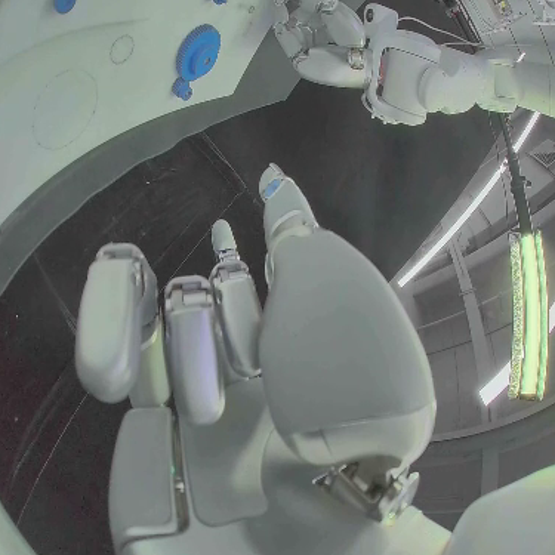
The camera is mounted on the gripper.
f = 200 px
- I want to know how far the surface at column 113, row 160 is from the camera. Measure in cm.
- About 17.5 cm from the camera.
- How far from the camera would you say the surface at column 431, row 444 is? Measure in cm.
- It's about 113.8 cm away.
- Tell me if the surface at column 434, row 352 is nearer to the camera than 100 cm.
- nope
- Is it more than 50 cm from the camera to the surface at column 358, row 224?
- yep
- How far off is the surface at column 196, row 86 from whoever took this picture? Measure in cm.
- Maybe 20.9 cm.
